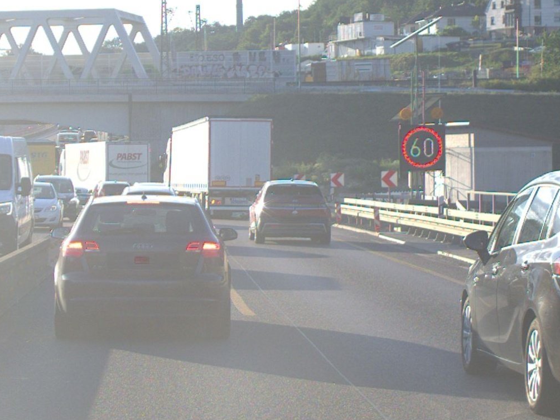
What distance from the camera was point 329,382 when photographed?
15.1 metres

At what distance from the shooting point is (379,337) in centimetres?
1937

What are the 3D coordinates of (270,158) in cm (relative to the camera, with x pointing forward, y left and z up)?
(7424, 39, 198)

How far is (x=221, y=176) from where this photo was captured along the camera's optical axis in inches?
2904

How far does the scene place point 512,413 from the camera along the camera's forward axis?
43.2ft

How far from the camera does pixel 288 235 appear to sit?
4732 cm

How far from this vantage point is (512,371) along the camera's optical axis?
1474 cm

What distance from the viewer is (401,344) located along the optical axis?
18761 mm

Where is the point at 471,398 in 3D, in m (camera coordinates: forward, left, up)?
(14.02, -1.40, -1.36)

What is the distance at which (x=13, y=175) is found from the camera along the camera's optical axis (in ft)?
125

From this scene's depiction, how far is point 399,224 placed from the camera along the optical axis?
5475 cm

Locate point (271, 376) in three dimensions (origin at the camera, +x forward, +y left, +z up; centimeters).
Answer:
(1543, 7, -134)
